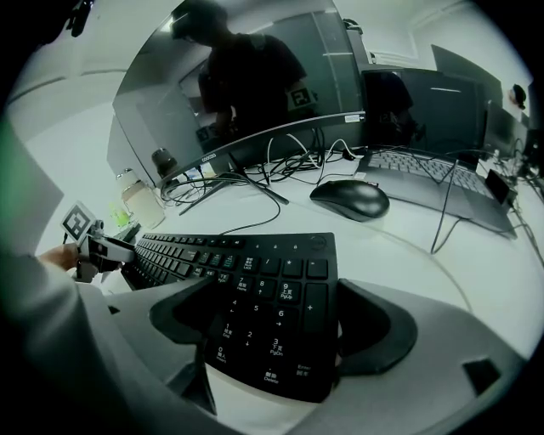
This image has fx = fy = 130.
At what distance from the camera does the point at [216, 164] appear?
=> 18.4 inches
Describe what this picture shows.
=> A gripper is around the end of a black keyboard on a white desk, with a mouse, a monitor, an open laptop, a bottle and tangled cables nearby, and a person reflected in the dark monitor screen.
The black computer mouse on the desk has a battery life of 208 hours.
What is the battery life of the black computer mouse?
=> 208 hours
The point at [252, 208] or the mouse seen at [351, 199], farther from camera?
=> The point at [252, 208]
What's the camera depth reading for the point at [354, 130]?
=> 11.4 inches
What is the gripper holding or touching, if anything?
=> A black keyboard
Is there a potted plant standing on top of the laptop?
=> No, there is no potted plant on the laptop.
